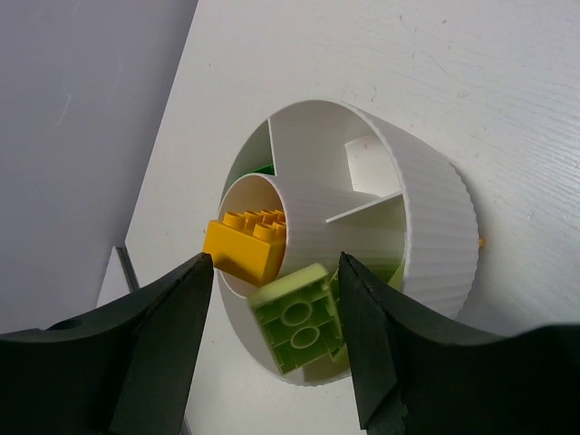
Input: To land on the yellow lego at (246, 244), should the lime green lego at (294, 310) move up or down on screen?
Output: up
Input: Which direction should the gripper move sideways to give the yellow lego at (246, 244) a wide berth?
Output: right
